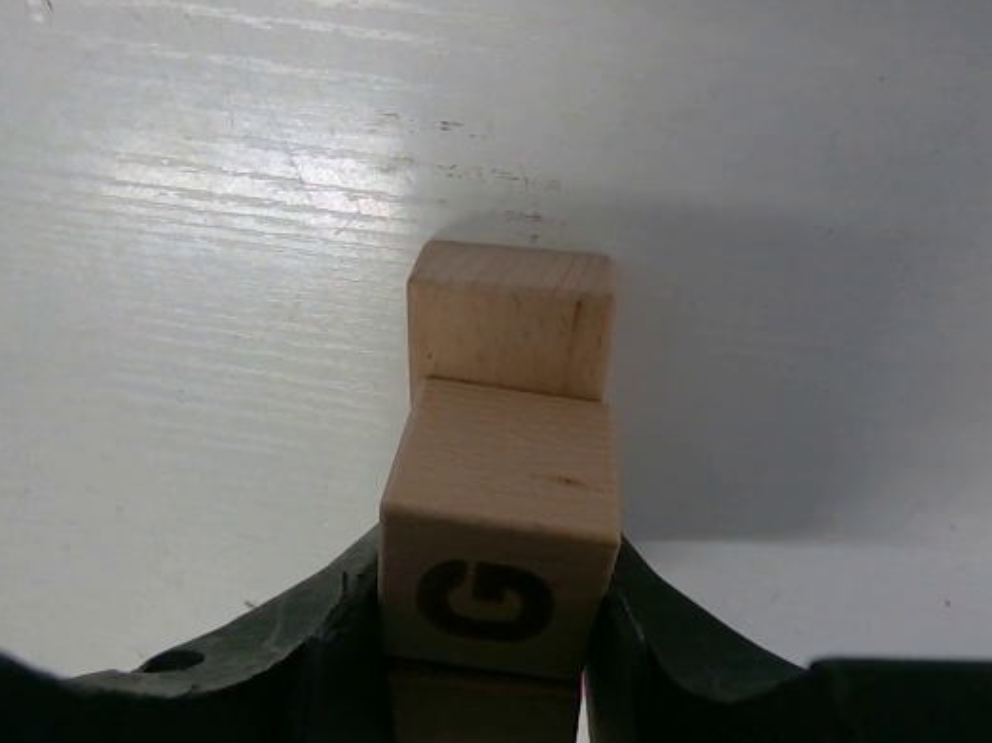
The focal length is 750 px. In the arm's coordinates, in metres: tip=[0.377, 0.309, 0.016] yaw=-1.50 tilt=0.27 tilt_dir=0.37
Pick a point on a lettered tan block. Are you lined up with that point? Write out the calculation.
Lettered tan block: pixel (469, 730)
Going straight down, the gripper lands at: (499, 526)
Error right in the picture ≈ 0.001 m
Error up in the picture ≈ -0.001 m
Picture right, in the arm's axes = (cos(yaw), sin(yaw)) = (cos(-1.50), sin(-1.50)) = (0.071, -0.997)
Picture up, in the arm's axes = (-sin(yaw), cos(yaw)) = (0.997, 0.071)
Move = error right × picture right + error up × picture up = 0.001 × (0.071, -0.997) + (-0.001) × (0.997, 0.071) = (-0.001, -0.001) m
Goal = tip + move = (0.377, 0.309) + (-0.001, -0.001) = (0.376, 0.308) m
Distance to move = √((-0.001)² + (-0.001)²) = 0.001 m
Lined up (within 0.02 m)? 0.001 < 0.02, so yes
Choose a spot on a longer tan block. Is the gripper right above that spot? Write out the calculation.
Longer tan block: pixel (499, 512)
Going straight down, the gripper lands at: (499, 526)
Error right in the picture ≈ 0.006 m
Error up in the picture ≈ 0.040 m
Picture right, in the arm's axes = (cos(yaw), sin(yaw)) = (cos(-1.50), sin(-1.50)) = (0.071, -0.997)
Picture up, in the arm's axes = (-sin(yaw), cos(yaw)) = (0.997, 0.071)
Move = error right × picture right + error up × picture up = 0.006 × (0.071, -0.997) + 0.040 × (0.997, 0.071) = (0.040, -0.003) m
Goal = tip + move = (0.377, 0.309) + (0.040, -0.003) = (0.417, 0.306) m
Distance to move = √(0.040² + (-0.003)²) = 0.040 m
Lined up (within 0.02 m)? 0.040 ≥ 0.02, so no
